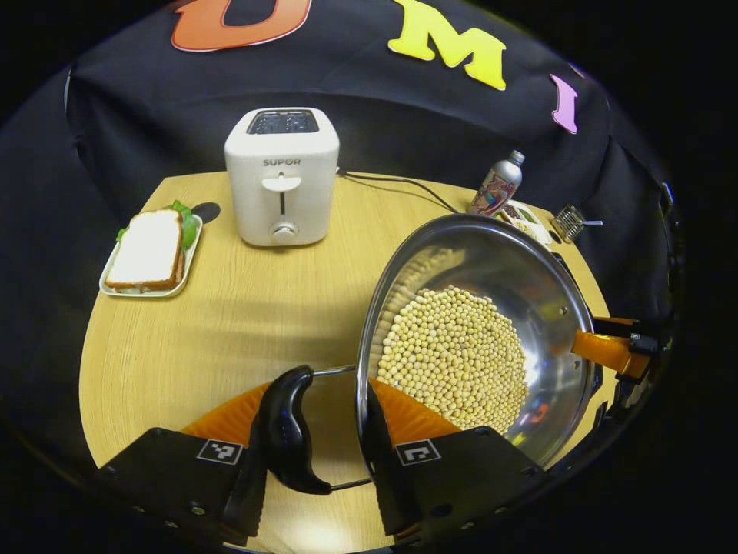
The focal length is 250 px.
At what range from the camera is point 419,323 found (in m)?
0.197

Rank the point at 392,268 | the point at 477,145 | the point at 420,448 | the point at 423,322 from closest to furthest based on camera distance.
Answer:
the point at 420,448, the point at 392,268, the point at 423,322, the point at 477,145

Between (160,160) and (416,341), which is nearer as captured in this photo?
(416,341)

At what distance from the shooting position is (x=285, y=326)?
0.189 metres

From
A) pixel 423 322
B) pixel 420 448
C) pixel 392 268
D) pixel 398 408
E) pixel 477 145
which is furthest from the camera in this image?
pixel 477 145

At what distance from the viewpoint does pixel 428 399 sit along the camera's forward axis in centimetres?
16.2

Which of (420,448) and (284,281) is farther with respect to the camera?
(284,281)

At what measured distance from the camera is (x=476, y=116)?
0.362 m

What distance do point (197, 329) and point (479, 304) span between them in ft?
0.849

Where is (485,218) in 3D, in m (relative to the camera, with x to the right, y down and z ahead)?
(0.102, -0.056, 0.190)

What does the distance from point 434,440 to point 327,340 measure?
13.5 cm

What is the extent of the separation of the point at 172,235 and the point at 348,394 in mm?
228

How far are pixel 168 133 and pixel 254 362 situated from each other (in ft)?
1.506

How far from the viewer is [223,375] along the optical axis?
0.149m

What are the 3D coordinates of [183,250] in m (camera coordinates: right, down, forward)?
(-0.177, -0.031, 0.186)

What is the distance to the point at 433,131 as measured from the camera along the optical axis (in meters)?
0.393

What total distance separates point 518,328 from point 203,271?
0.330 metres

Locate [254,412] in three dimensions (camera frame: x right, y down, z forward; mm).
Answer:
(-51, 74, 91)

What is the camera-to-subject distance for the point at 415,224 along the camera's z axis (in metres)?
0.313

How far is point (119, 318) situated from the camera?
13.8 centimetres

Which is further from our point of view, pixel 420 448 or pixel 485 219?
pixel 485 219

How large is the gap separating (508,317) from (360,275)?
0.166 m

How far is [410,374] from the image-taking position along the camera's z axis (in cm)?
17.0
